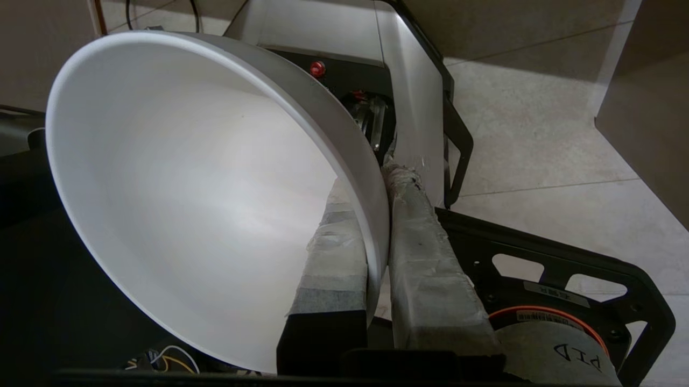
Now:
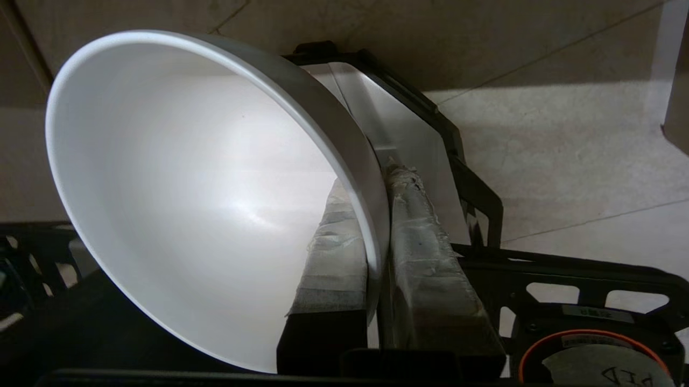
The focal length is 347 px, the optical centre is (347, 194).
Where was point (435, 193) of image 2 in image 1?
[427, 123]
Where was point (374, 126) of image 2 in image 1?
[396, 58]
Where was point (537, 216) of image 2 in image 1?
[493, 178]
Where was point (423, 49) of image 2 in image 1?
[437, 19]
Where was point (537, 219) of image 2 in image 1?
[492, 180]
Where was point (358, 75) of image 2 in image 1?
[395, 16]
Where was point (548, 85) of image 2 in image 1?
[525, 70]
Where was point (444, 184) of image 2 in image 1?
[435, 118]
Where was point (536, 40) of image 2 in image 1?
[524, 32]
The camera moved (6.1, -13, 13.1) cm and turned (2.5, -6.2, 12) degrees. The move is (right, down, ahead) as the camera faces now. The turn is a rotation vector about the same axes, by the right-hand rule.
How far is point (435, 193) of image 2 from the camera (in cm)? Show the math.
Match in image 1: (427, 123)
Lens distortion: small
Without the rotation = (427, 123) rotated by (-2.5, 6.2, -12) degrees = (451, 117)
Parallax in y = 117 - 193 = -76 px
Pixels from centre = 117 - 194 = -77 px
Depth = (focal length * move down - pixels from centre * move ahead) / parallax = (347 * (-13) - (-77) * 13.1) / (-76) = (-4511 - (-1008.7)) / (-76) = -3502.3 / (-76) = 46.1 cm
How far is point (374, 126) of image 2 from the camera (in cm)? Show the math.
Match in image 1: (396, 58)
Lens distortion: small
Without the rotation = (396, 58) rotated by (-2.5, 6.2, -12) degrees = (406, 62)
Parallax in y = 62 - 126 = -64 px
Pixels from centre = 62 - 194 = -132 px
Depth = (focal length * move down - pixels from centre * move ahead) / parallax = (347 * (-13) - (-132) * 13.1) / (-64) = (-4511 - (-1729.2)) / (-64) = -2781.8 / (-64) = 43.5 cm
